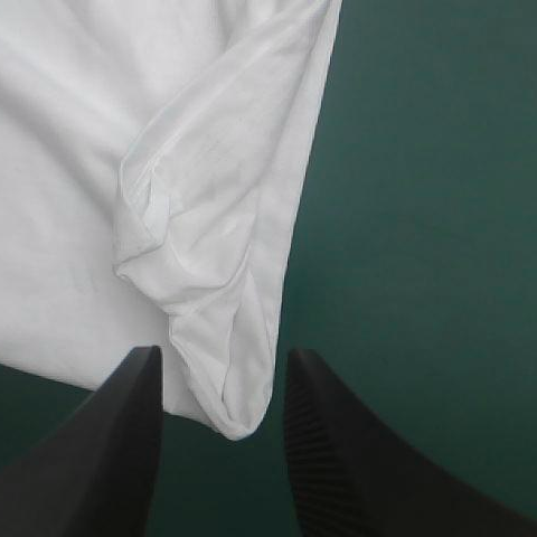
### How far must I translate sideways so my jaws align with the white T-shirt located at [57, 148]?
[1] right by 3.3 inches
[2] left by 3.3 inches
[2] left by 3.3 inches

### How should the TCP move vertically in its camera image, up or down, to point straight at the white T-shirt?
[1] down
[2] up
[2] up

